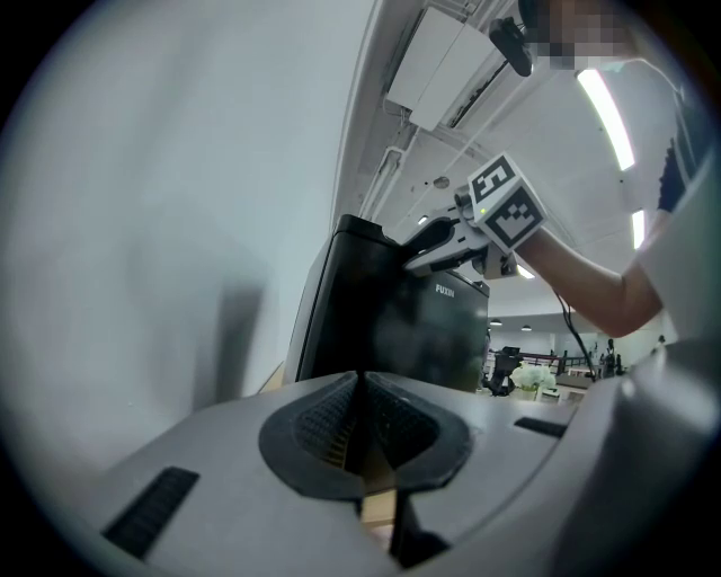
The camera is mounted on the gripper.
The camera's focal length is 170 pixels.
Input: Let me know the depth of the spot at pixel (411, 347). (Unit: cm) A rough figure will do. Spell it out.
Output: twenty-six centimetres
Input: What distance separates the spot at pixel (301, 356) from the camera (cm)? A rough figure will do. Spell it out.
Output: twenty-one centimetres
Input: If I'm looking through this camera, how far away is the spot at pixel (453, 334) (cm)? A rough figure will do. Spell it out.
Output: thirty centimetres
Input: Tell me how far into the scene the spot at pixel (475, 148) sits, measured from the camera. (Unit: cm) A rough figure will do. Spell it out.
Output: one hundred fifty-nine centimetres
